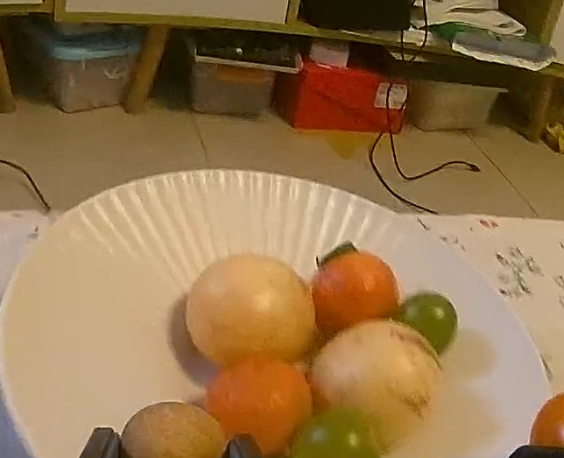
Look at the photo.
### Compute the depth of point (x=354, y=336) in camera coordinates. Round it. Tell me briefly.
Point (x=354, y=336) is at a depth of 23 cm.

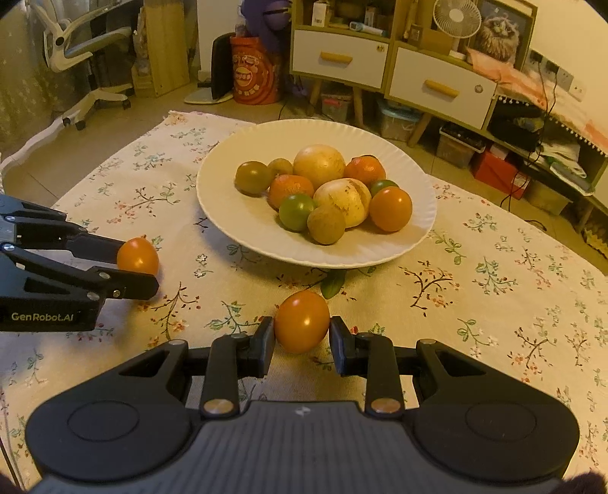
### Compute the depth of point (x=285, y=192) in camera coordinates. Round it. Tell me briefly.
Point (x=285, y=192) is at a depth of 23 cm.

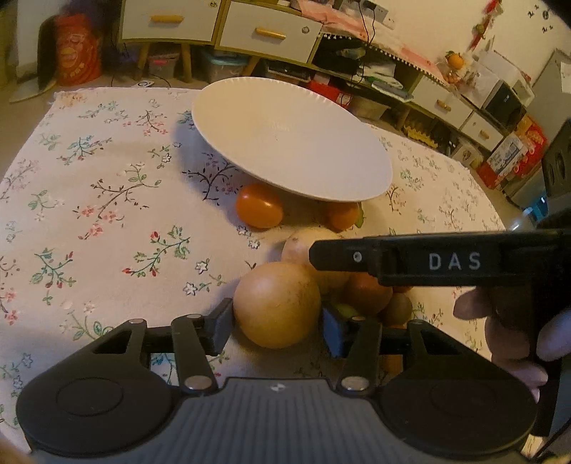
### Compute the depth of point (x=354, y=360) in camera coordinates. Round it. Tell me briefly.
Point (x=354, y=360) is at a depth of 7 cm.

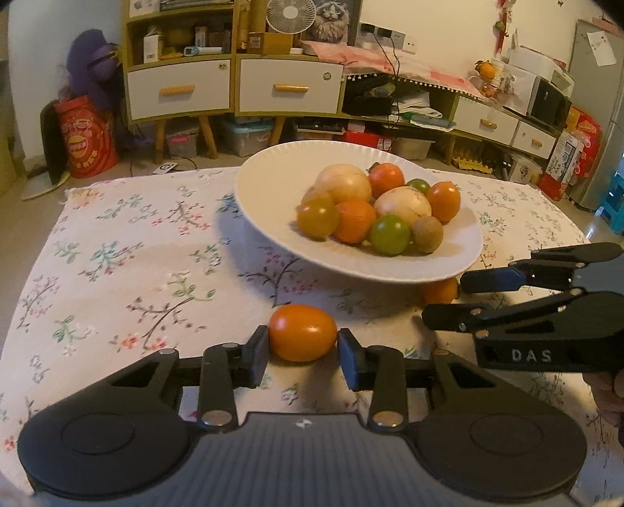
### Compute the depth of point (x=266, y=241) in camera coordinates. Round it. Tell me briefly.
Point (x=266, y=241) is at a depth of 22 cm.

